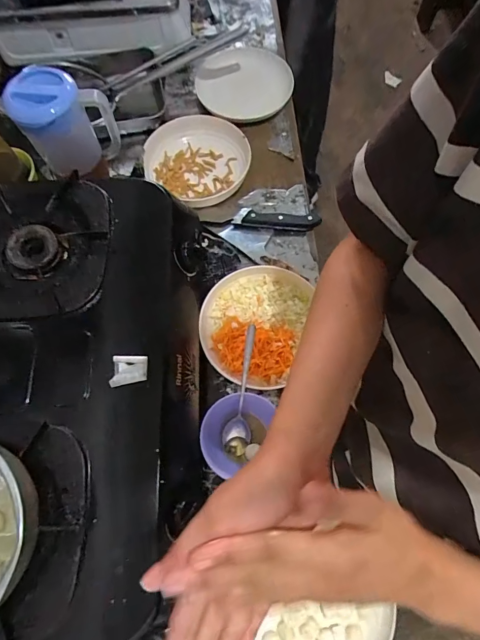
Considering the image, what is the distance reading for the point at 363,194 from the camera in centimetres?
32.0

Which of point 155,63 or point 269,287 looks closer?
point 269,287

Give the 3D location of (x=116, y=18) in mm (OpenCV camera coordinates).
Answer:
(-243, -595, 743)

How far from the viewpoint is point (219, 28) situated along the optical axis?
0.879 meters

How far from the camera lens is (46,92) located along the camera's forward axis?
1.762 feet

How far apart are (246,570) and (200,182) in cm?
62.2

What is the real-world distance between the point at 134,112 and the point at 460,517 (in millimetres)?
911

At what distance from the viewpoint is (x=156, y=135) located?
0.693m

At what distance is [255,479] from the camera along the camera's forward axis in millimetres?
235

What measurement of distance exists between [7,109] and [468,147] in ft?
1.952

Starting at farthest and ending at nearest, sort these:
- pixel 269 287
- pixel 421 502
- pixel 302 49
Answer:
pixel 302 49 > pixel 269 287 > pixel 421 502

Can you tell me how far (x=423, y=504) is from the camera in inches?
12.13

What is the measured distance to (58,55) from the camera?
0.799 m

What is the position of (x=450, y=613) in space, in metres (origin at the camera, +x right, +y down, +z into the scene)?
(0.141, 0.197, 0.251)

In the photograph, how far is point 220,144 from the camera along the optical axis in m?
0.704

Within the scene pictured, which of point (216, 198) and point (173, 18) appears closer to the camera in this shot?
point (216, 198)

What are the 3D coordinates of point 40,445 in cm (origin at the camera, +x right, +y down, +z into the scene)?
(-22.7, 14.3, 42.4)

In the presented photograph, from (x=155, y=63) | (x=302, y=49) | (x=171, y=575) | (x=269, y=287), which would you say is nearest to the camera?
(x=171, y=575)

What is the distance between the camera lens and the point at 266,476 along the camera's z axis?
0.236 metres

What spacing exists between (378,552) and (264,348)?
333 millimetres

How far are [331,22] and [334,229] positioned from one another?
0.727 meters

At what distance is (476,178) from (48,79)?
0.586 meters

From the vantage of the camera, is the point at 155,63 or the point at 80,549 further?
the point at 155,63
